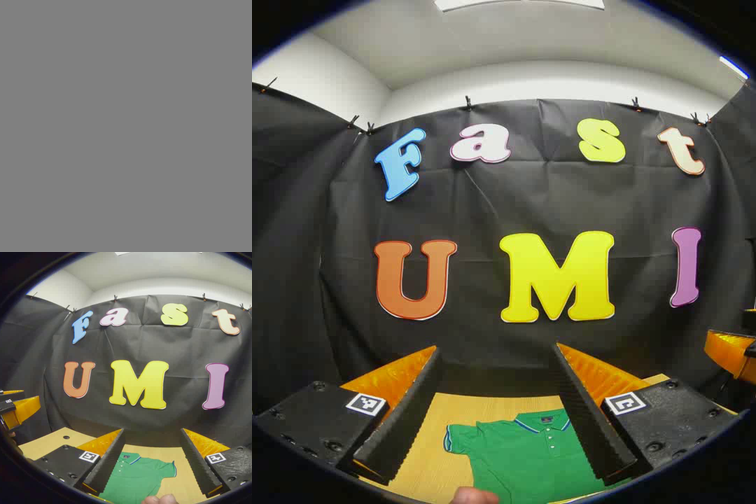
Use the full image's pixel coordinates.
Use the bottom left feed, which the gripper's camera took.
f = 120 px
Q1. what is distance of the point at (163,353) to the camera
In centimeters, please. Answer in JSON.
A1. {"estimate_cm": 62.1}

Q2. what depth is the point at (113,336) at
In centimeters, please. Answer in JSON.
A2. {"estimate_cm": 73.4}

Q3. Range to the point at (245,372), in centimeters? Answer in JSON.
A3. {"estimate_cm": 39.3}

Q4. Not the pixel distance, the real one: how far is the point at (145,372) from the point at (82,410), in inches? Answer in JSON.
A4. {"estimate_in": 21.0}

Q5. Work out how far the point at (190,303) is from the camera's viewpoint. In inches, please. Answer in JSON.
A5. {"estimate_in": 23.3}

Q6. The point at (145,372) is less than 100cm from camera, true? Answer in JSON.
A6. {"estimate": true}

